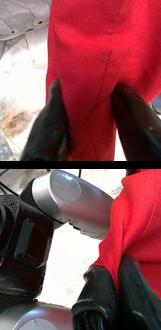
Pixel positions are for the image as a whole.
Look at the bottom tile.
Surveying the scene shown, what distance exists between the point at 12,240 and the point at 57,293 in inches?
30.65

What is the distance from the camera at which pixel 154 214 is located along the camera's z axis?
9.8 centimetres

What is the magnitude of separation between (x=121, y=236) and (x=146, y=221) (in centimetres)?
2.3

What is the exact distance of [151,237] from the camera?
10.4 centimetres

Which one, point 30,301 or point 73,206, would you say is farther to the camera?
point 73,206

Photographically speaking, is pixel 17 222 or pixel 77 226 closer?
pixel 17 222

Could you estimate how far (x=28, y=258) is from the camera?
20.5 centimetres

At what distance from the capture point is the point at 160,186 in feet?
0.35

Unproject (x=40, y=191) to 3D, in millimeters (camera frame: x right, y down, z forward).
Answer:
(-66, -94, 269)

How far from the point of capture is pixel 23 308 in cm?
20.5

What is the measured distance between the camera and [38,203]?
275 mm

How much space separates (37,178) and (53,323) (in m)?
0.23

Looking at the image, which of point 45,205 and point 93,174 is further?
point 93,174

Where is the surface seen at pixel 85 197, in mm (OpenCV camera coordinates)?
(9, -94, 290)

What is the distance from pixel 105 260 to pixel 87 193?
242 mm

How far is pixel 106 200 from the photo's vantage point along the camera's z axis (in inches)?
12.45

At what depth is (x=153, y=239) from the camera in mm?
106
